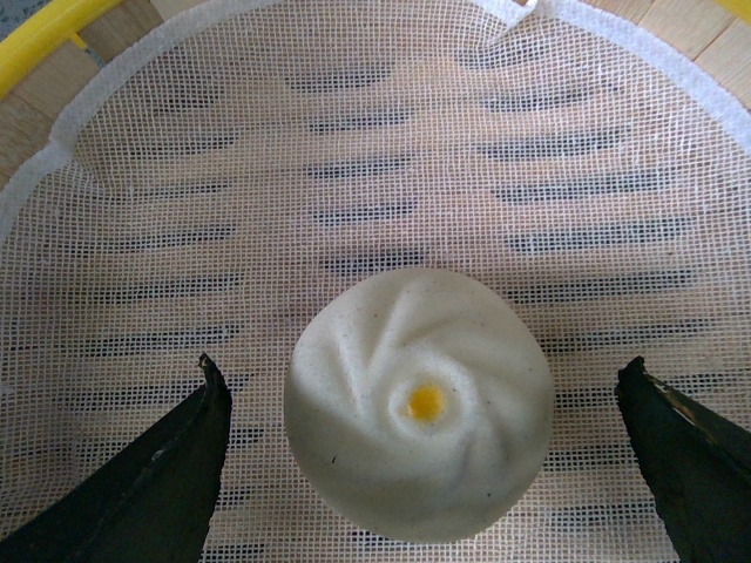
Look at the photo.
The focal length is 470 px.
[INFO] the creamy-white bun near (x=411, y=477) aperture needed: 5 cm
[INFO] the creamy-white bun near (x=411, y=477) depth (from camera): 8 cm
